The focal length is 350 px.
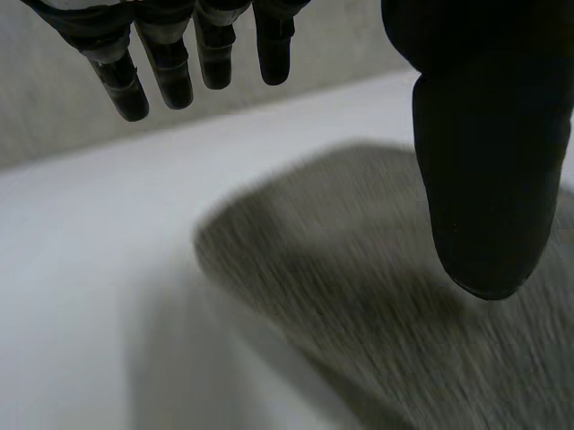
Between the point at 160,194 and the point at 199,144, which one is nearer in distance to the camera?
the point at 160,194

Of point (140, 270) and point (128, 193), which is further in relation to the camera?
point (128, 193)

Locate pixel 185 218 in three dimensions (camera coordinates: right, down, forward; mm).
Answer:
(-130, 0, 447)

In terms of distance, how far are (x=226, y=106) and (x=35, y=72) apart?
0.303 meters

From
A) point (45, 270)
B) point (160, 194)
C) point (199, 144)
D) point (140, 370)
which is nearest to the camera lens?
point (140, 370)

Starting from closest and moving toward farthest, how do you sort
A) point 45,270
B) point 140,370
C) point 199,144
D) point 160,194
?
point 140,370 → point 45,270 → point 160,194 → point 199,144

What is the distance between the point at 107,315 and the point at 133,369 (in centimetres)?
6.7

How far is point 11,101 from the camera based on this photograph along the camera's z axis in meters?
0.523

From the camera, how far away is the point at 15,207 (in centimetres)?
46.1

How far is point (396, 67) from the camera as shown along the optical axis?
83.7 centimetres

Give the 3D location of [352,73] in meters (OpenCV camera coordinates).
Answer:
(0.144, -0.323, 0.785)

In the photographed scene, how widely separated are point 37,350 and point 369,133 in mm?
530

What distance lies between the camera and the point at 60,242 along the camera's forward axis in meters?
0.411

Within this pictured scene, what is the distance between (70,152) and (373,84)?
621 millimetres

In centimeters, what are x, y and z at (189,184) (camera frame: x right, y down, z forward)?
(-14.0, -4.7, 50.2)

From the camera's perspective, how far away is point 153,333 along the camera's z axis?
0.323 metres

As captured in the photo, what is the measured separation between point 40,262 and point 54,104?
29.6 cm

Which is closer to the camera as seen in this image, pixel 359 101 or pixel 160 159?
pixel 160 159

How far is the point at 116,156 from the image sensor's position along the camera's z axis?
567 mm

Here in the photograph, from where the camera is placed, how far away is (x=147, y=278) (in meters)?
0.373

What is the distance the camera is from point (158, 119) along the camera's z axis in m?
0.631

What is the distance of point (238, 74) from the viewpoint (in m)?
0.666

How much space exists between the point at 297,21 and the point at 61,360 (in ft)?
2.176
